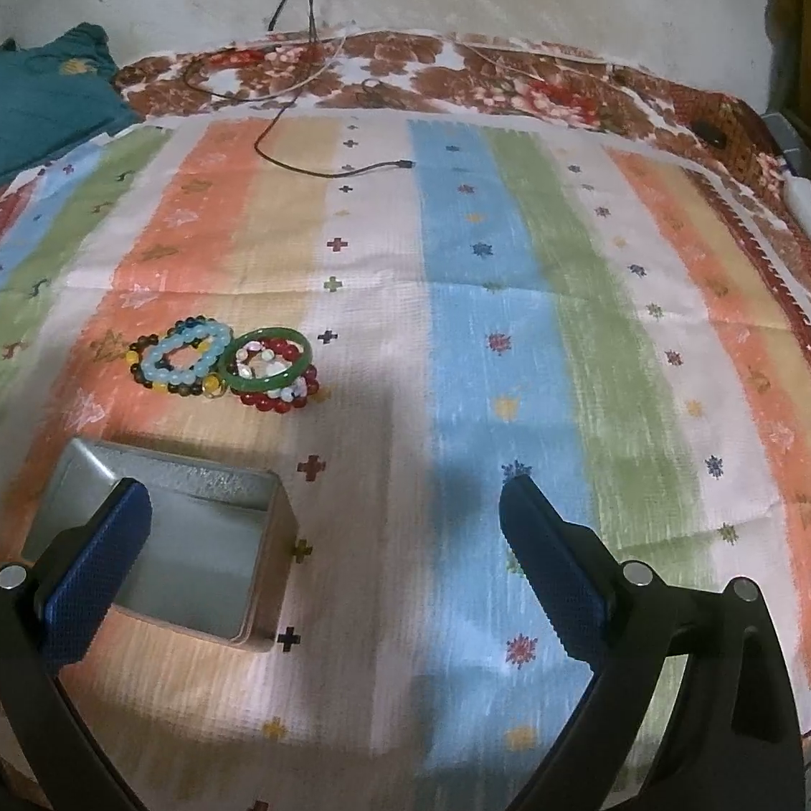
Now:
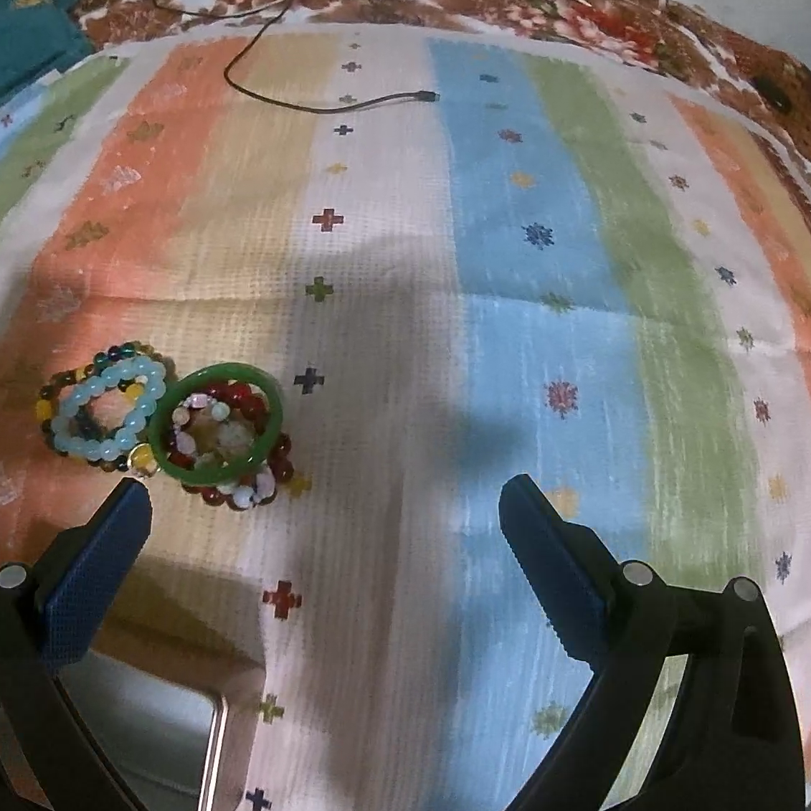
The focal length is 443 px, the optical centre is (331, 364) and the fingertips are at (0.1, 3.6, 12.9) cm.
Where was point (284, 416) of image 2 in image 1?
[312, 355]
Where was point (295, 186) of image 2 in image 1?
[314, 223]
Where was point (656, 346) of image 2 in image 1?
[571, 312]
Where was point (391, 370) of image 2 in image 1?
[382, 329]
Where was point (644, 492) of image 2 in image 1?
[569, 401]
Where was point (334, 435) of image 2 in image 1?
[345, 367]
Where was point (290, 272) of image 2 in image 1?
[314, 275]
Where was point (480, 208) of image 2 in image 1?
[442, 235]
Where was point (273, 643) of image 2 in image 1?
[305, 499]
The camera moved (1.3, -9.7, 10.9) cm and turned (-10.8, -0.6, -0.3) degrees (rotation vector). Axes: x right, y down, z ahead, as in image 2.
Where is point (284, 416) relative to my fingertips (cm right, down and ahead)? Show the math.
In image 1: (312, 355)
Lens distortion: small
Without the rotation = (312, 355) rotated by (10.8, 0.6, 0.3) degrees = (317, 270)
Disparity in y = 270 - 416 = -146 px
Pixels from centre = 270 - 364 = -94 px
Depth = (focal length * move down - pixels from centre * move ahead) / disparity = (443 * (-9.7) - (-94) * 10.9) / (-146) = (-4297.1 - (-1024.6)) / (-146) = -3272.5 / (-146) = 22.4 cm
Right of the camera = (x - centre x) * depth / focal length = (284 - 331) * 22.4 / 443 = -2.4 cm
Down from the camera = (y - centre y) * depth / focal length = (416 - 364) * 22.4 / 443 = 2.6 cm
Offset = (right, down, depth) - fingertips = (-2.4, 2.6, 22.4) - (0.1, 3.6, 12.9) = (-2.5, -1.0, 9.5) cm
Would the fingertips close on that exact spot? no
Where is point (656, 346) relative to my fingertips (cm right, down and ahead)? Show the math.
In image 1: (571, 312)
Lens distortion: large, but it has little effect on this depth
Without the rotation = (571, 312) rotated by (10.8, 0.6, 0.3) degrees = (588, 225)
Disparity in y = 225 - 346 = -121 px
Pixels from centre = 225 - 364 = -139 px
Depth = (focal length * move down - pixels from centre * move ahead) / disparity = (443 * (-9.7) - (-139) * 10.9) / (-121) = (-4297.1 - (-1515.1)) / (-121) = -2782 / (-121) = 23.0 cm
Right of the camera ~ 21.1 cm
Down from the camera ~ -1.2 cm
Offset = (right, down, depth) - fingertips = (21.1, -1.2, 23.0) - (0.1, 3.6, 12.9) = (21.0, -4.8, 10.1) cm
Would the fingertips close on that exact spot? no
